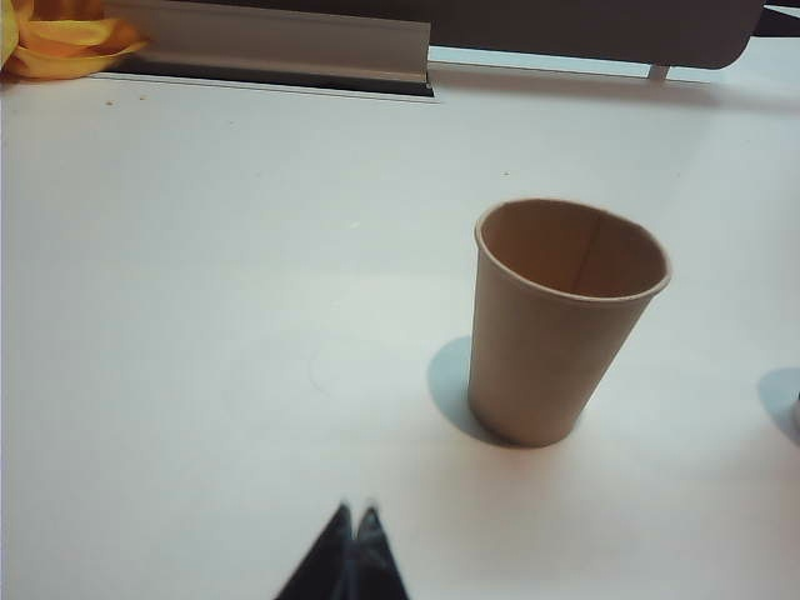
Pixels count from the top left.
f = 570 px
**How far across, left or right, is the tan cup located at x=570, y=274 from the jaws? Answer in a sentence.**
With respect to the gripper tips, the lateral displacement of the tan cup located at x=570, y=274 is 8.1 cm to the right.

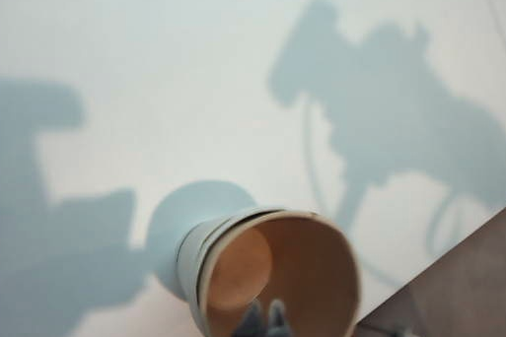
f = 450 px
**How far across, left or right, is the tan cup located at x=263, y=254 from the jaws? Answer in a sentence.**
With respect to the gripper tips, the lateral displacement of the tan cup located at x=263, y=254 is 2.1 cm to the left.

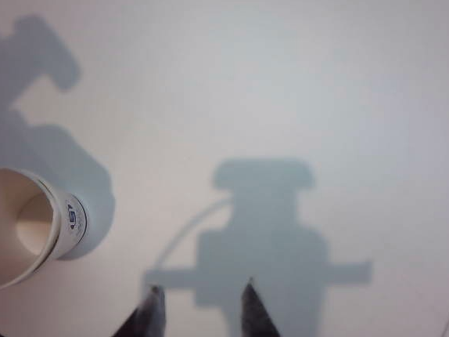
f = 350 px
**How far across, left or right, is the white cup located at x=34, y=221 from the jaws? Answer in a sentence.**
With respect to the gripper tips, the lateral displacement of the white cup located at x=34, y=221 is 16.6 cm to the left.

